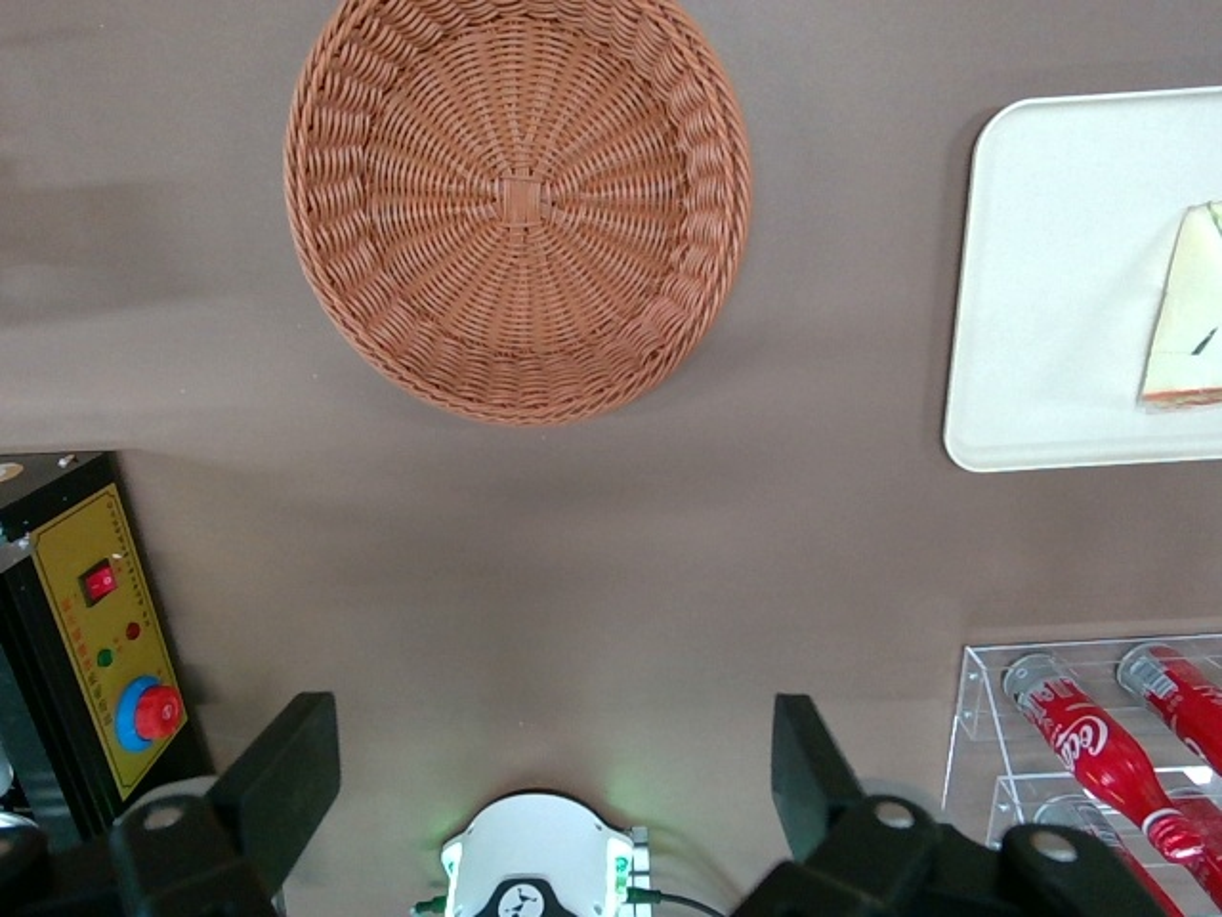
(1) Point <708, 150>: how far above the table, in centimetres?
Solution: roughly 2.7 centimeters
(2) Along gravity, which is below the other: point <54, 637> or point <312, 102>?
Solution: point <312, 102>
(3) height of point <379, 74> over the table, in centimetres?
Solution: roughly 1.6 centimeters
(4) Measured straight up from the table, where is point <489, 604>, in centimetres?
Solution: roughly 0.0 centimeters
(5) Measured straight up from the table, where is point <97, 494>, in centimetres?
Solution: roughly 3.7 centimeters
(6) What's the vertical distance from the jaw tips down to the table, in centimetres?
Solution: roughly 41.5 centimeters
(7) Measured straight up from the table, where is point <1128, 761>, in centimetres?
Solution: roughly 12.8 centimeters
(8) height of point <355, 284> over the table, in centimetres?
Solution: roughly 3.0 centimeters
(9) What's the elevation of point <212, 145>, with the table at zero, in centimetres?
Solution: roughly 0.0 centimeters
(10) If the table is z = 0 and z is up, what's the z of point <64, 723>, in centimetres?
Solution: roughly 13.0 centimeters
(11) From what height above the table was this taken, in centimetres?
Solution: roughly 54.8 centimeters
